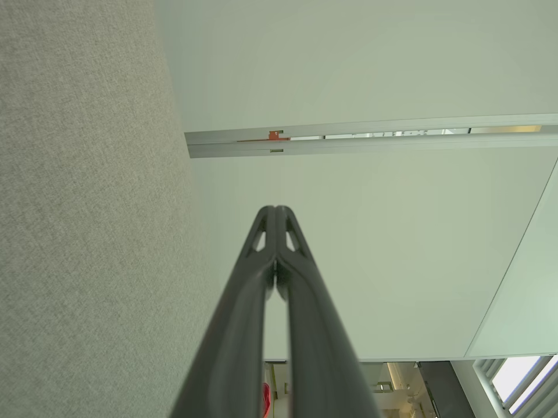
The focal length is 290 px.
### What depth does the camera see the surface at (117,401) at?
0.227 m

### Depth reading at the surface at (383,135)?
0.696 m

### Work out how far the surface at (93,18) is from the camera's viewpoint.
0.205 m

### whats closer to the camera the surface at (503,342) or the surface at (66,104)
the surface at (66,104)

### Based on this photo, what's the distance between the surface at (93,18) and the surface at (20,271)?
0.195 m

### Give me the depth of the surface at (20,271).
0.147 m

